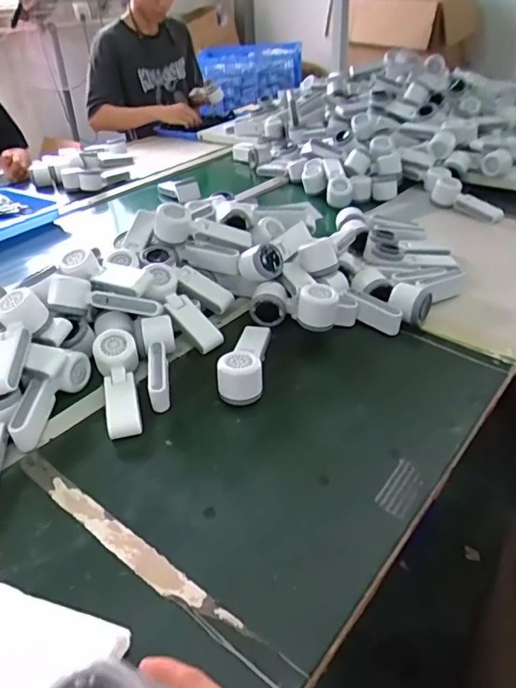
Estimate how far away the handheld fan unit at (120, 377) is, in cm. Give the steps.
Endpoints: (110, 328), (131, 437)
Real size ≈ 14.9 cm
Apparent size = sqrt((131 - 110)^2 + (437 - 328)^2) = 111 px
Focal length ≈ 520 px
Distance = focal length * real size / apparent size = 520 * 14.9 / 111 = 69.8 cm
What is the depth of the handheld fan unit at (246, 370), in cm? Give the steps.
Endpoints: (247, 326), (235, 406)
Real size ≈ 11.5 cm
Apparent size = sqrt((247 - 235)^2 + (406 - 326)^2) = 81 px
Distance = focal length * real size / apparent size = 520 * 11.5 / 81 = 73.8 cm
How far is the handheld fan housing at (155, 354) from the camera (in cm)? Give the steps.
Endpoints: (151, 317), (166, 411)
Real size ≈ 13.4 cm
Apparent size = sqrt((166 - 151)^2 + (411 - 317)^2) = 95 px
Distance = focal length * real size / apparent size = 520 * 13.4 / 95 = 73.3 cm
